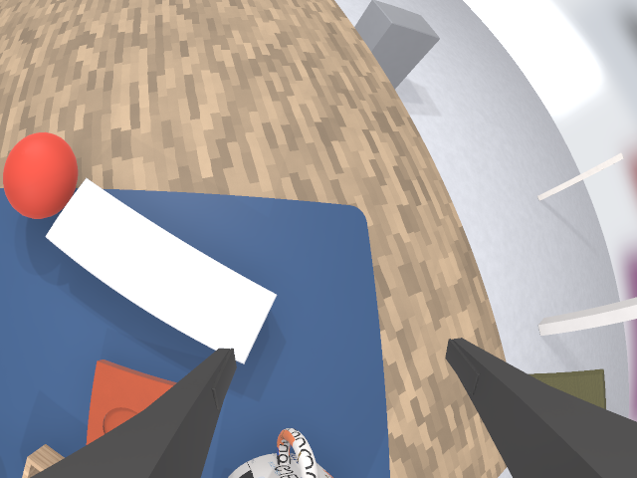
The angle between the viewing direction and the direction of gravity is 29°.
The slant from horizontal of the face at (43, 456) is 90°.
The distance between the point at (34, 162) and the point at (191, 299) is 0.149 m.
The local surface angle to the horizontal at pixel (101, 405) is 0°.
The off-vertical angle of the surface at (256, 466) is 1°.
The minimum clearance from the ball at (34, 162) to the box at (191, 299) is 0.008 m.
